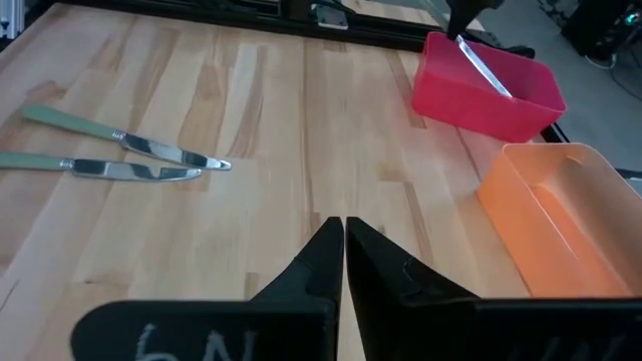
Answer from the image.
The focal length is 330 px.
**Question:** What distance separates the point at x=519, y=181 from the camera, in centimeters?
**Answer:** ~31 centimeters

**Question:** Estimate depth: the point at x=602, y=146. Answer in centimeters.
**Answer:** ~199 centimeters

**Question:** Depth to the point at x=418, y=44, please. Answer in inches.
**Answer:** ~22 inches

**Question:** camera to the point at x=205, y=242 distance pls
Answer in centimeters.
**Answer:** ~29 centimeters

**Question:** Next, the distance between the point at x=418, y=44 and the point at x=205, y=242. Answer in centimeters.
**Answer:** ~48 centimeters

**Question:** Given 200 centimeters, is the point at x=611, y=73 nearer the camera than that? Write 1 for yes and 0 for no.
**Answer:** 0

